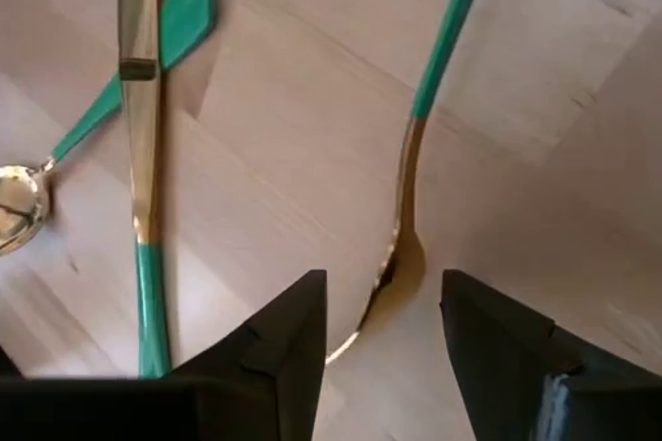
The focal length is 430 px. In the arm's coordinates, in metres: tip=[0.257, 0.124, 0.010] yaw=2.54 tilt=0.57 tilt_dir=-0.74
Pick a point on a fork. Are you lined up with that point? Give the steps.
Fork: pixel (401, 223)
Spot straight below the gripper: (413, 267)
Offset right in the picture: about -0.005 m
Offset up in the picture: about 0.012 m
Picture right, in the arm's axes = (cos(yaw), sin(yaw)) = (cos(2.54), sin(2.54)) = (-0.824, 0.566)
Picture up, in the arm's axes = (-sin(yaw), cos(yaw)) = (-0.566, -0.824)
Move = offset right * picture right + offset up * picture up = -0.005 * (-0.824, 0.566) + 0.012 * (-0.566, -0.824) = (-0.003, -0.013) m
New position = tip + move = (0.257, 0.124) + (-0.003, -0.013) = (0.254, 0.111) m
Length of the move = sqrt((-0.003)^2 + (-0.013)^2) = 0.013 m
Lined up (within 0.02 m)? 0.013 < 0.02, so yes
